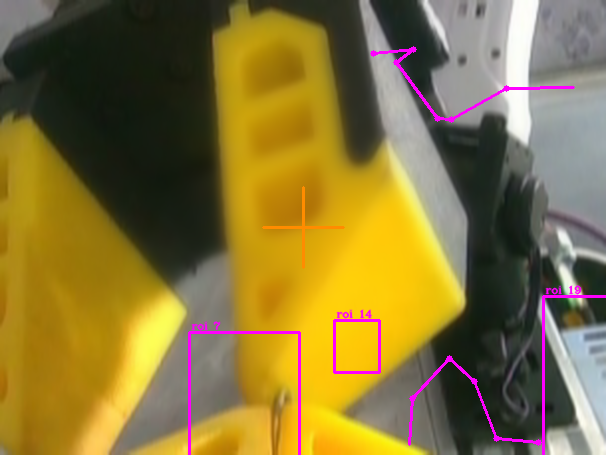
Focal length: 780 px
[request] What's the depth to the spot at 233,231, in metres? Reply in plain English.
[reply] 0.109 metres from the camera.
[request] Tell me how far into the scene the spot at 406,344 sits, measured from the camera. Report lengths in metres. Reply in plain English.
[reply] About 0.114 metres.
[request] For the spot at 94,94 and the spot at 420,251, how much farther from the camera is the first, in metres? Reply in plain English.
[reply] 0.049 metres.
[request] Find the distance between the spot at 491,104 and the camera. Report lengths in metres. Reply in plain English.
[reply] Approximately 0.425 metres.
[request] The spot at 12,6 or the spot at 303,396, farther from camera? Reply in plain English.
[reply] Probably the spot at 12,6.
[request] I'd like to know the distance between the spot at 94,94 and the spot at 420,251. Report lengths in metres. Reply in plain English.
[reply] That's roughly 0.083 metres.
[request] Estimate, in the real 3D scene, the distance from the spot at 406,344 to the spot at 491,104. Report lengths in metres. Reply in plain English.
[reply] They're about 0.334 metres apart.
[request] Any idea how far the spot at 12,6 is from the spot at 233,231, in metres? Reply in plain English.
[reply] I get 0.701 metres.
